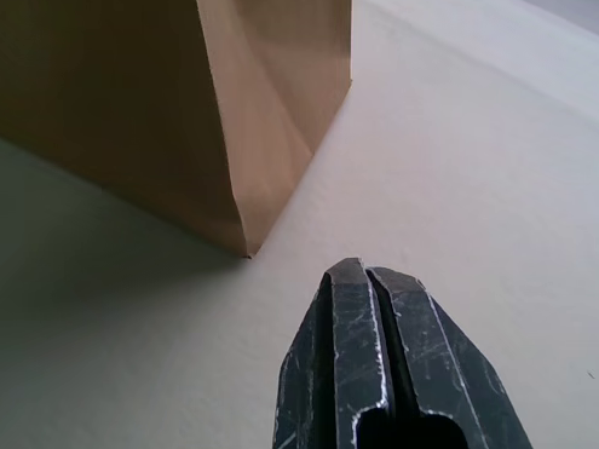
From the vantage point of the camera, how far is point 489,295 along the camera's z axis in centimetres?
17.1

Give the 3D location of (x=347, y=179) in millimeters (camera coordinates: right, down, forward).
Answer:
(20, -18, 197)

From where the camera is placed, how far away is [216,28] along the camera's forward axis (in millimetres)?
106

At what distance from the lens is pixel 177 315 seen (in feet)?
0.554

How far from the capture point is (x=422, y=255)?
180 millimetres

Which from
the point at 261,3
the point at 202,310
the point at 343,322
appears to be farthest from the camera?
the point at 202,310

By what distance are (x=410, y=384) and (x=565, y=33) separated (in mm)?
248

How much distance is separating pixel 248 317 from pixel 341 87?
0.108 metres

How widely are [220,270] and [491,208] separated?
0.110m

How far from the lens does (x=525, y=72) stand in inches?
8.90

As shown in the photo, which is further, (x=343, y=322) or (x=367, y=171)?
(x=367, y=171)

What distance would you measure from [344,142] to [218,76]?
0.314ft

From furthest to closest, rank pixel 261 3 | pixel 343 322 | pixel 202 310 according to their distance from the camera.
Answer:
pixel 202 310 → pixel 261 3 → pixel 343 322

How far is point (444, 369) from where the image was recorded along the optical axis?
63mm

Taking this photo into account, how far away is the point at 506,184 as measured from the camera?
194 mm

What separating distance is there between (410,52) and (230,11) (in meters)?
0.146

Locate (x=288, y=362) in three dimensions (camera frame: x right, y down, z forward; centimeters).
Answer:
(-0.1, 2.0, 6.9)

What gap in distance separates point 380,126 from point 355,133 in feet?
0.041

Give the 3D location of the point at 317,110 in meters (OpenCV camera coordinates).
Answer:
(0.008, -0.046, 0.193)

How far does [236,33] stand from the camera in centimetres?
11.8

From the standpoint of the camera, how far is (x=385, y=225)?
18.6 centimetres

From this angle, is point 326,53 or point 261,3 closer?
point 261,3

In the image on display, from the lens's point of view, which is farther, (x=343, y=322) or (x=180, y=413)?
(x=180, y=413)
